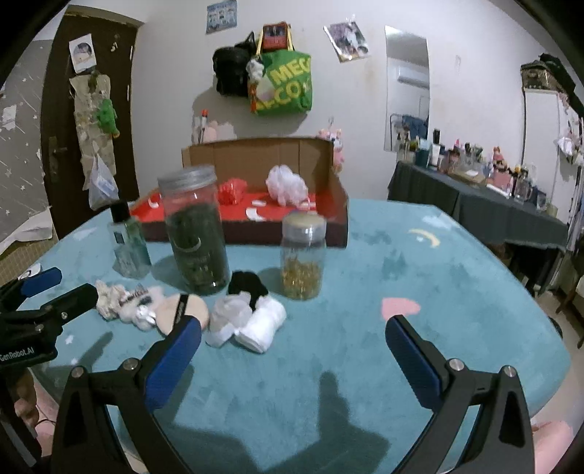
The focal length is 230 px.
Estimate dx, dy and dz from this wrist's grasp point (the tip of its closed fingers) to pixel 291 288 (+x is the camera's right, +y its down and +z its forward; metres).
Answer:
(-0.002, -0.002, 0.090)

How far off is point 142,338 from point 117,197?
4.290 feet

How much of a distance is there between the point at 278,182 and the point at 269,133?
94.0 cm

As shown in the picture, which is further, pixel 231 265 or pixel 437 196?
pixel 437 196

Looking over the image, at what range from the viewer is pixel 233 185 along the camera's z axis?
0.439 metres

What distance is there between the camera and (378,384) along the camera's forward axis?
13.8 cm

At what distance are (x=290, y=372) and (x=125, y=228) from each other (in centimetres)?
23.7

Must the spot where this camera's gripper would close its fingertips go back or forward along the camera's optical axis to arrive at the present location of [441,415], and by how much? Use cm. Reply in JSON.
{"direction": "back", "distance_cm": 8.8}

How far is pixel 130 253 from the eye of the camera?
0.225 m

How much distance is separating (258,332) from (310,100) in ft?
3.962

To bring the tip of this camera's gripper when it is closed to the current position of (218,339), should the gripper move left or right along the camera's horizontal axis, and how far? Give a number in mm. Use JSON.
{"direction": "left", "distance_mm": 61}

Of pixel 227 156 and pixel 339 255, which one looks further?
pixel 227 156

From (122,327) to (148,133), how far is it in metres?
1.604

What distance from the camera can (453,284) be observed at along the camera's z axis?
23.7cm

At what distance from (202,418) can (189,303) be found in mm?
112

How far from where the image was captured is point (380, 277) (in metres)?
0.254

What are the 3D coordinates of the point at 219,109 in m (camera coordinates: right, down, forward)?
(-0.448, -0.871, 1.108)

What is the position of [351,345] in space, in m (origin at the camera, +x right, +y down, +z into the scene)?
(0.049, 0.078, 0.173)

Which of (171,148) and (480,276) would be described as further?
(171,148)

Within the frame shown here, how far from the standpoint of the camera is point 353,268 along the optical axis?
27.2 centimetres

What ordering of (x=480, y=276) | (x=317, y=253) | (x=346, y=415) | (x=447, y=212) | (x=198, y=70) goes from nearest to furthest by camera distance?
(x=346, y=415) < (x=317, y=253) < (x=480, y=276) < (x=447, y=212) < (x=198, y=70)

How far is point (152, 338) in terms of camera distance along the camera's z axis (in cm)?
16.8

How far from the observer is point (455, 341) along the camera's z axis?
0.531ft

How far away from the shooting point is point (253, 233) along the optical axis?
1.000 feet

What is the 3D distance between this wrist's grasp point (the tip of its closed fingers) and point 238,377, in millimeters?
72

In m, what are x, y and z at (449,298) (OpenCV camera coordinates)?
(0.186, 0.054, 0.214)

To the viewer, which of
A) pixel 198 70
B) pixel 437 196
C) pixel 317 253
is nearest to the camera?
pixel 317 253
